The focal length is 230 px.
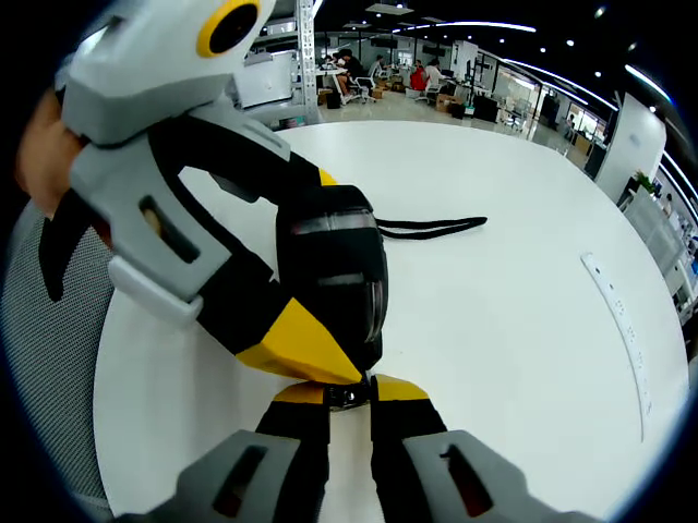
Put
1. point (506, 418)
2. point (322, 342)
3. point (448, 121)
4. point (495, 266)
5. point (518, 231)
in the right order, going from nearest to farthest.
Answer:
point (322, 342) < point (506, 418) < point (495, 266) < point (518, 231) < point (448, 121)

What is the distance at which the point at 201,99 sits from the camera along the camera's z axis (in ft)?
0.226

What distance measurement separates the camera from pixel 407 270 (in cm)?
17.3

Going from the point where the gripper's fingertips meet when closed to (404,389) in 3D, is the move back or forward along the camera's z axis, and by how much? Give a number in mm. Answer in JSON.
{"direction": "back", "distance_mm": 39}

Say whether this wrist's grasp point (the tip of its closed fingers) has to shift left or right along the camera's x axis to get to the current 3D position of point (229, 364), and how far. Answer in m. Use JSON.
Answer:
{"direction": "left", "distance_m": 0.084}

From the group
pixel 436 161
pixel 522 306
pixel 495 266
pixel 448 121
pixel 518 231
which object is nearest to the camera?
pixel 522 306

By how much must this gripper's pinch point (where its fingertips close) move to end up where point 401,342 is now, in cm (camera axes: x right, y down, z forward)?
(2.7, -1.6, 1.2)

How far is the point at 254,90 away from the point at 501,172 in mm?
1025

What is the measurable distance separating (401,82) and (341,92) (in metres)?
2.034

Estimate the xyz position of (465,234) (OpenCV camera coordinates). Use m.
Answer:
(0.107, -0.034, 0.199)

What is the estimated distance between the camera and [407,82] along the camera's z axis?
3.642 m

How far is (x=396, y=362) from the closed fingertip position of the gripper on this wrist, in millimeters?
24

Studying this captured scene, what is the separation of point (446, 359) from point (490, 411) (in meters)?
0.048

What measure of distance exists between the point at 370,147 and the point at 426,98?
4579 mm

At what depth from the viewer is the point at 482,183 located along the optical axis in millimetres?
266

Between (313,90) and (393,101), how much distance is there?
3897mm

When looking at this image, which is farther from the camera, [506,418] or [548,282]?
[548,282]

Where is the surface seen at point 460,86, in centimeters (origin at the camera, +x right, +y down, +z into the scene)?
(206.5, -349.4, 296.5)

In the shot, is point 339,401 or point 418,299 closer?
point 339,401

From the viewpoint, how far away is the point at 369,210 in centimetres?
9.1

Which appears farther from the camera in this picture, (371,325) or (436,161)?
(436,161)

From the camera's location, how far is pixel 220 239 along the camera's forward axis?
6.2 centimetres

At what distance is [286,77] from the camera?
2.420 feet

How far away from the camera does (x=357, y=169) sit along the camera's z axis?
274 millimetres

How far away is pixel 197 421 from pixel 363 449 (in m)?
0.105

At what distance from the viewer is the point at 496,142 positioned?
41.3 cm

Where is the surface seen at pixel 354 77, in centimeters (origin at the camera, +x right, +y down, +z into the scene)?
(5.2, -327.0, 290.7)
